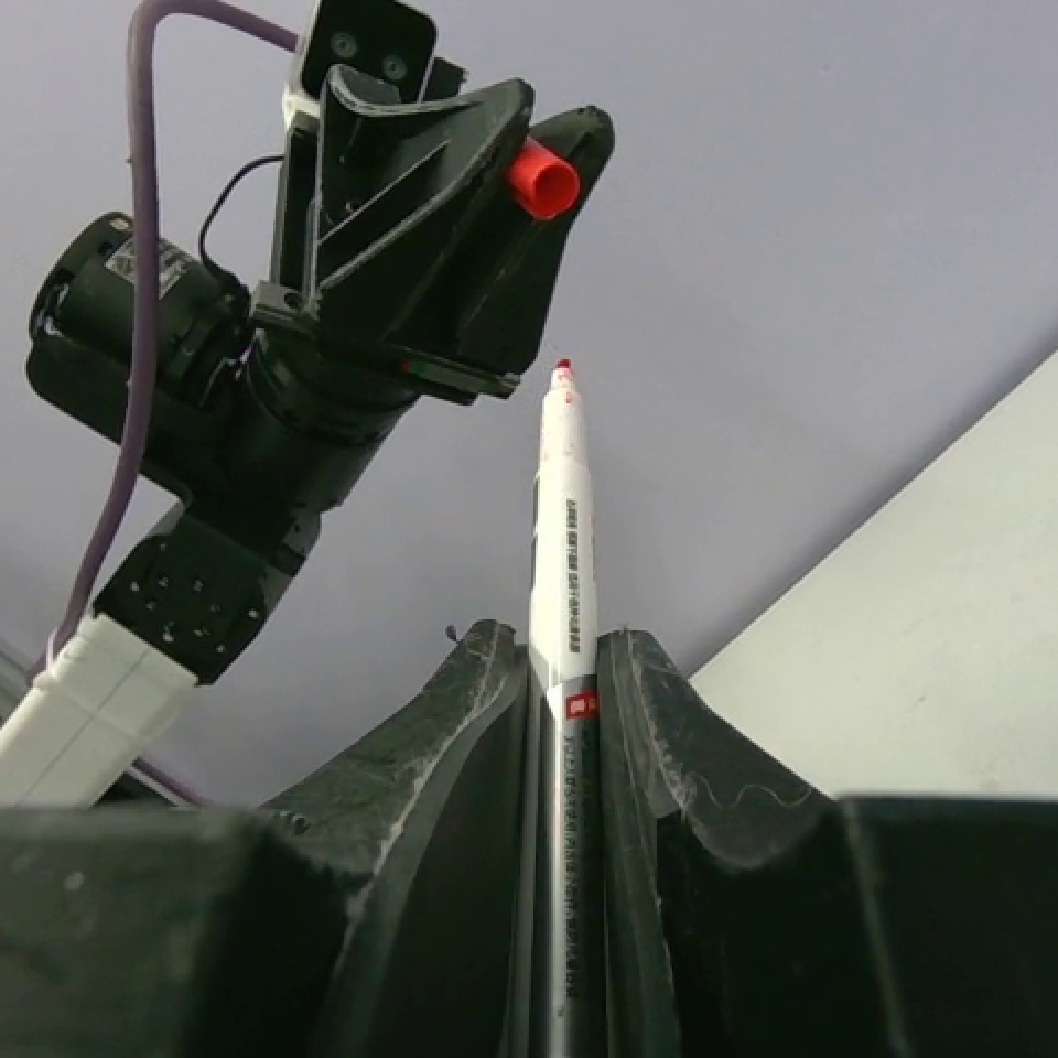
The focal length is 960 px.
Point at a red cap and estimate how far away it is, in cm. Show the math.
Pixel: (545, 186)
Edges: (513, 165), (571, 204)
Size in pixels = sqrt((571 - 513)**2 + (204 - 165)**2) = 70 px
Real size ~ 1.5 cm
Distance from the camera = focal length * real size / size in pixels = 960 * 1.5 / 70 = 20.6 cm
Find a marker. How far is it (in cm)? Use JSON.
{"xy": [558, 810], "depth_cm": 10.9}
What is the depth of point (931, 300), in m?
0.73
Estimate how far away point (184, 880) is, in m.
0.03
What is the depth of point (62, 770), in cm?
41.4
